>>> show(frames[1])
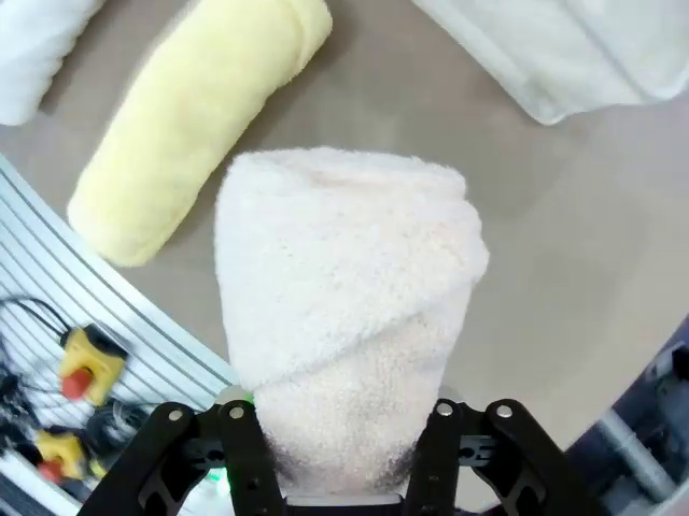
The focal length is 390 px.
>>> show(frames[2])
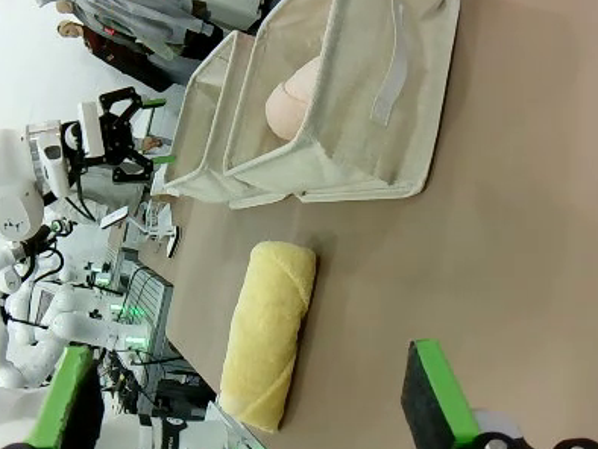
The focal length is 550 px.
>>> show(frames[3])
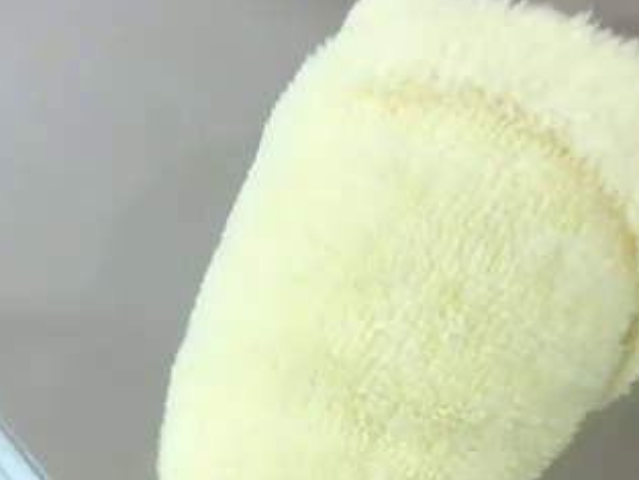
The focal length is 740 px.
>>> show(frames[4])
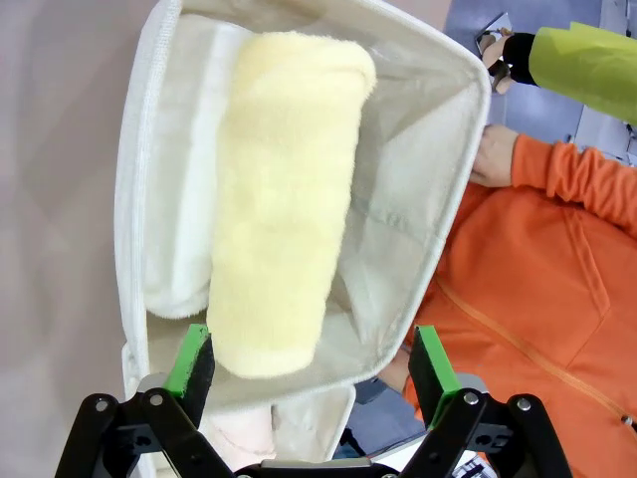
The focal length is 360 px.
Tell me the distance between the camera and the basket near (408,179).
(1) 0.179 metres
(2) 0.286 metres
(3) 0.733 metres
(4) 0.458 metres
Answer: 2
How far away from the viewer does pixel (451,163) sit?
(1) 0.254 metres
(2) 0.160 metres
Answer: 1
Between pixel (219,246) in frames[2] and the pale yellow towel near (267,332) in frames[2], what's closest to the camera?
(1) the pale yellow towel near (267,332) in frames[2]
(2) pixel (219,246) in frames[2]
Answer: 1
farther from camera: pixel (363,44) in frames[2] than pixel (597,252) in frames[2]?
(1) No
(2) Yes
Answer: 2
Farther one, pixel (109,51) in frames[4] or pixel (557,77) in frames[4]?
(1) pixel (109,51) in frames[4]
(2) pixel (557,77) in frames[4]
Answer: 2
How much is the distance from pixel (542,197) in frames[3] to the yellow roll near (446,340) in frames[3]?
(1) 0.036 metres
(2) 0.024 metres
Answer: 2
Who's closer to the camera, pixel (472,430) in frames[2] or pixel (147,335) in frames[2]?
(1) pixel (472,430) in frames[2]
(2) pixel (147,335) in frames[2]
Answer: 1
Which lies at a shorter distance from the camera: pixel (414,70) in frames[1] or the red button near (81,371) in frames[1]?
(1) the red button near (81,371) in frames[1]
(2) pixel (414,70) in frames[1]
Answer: 2
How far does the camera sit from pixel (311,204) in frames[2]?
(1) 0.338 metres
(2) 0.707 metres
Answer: 2
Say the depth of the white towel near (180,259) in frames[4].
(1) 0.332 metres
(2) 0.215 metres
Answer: 2
